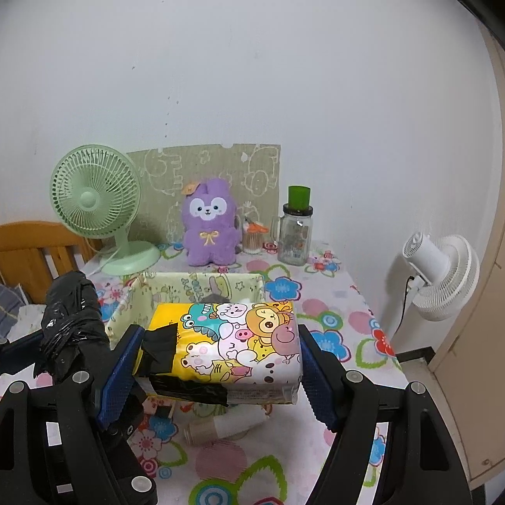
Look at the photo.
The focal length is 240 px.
If you covered the left half of this photo with your hand, would most of the green fan still be visible?

no

If the camera focused exactly on the green fan, would the small bottle at (219,427) be blurred because it lies in front of the focus or behind the focus?

in front of the focus

If the picture loses rows of pixels from its top, does the small bottle at (219,427) outlast the green fan?

yes

If the purple plush toy were moved to exactly where the small bottle at (219,427) is, would it look bigger in the photo?

yes

If I tell a helper to swap the green fan with the purple plush toy, in which direction would they carry the green fan across the image, right or left?

right

If a fog effect that thickens with distance were added to this image, which of the tissue pack or the purple plush toy would stay more clearly visible?

the tissue pack

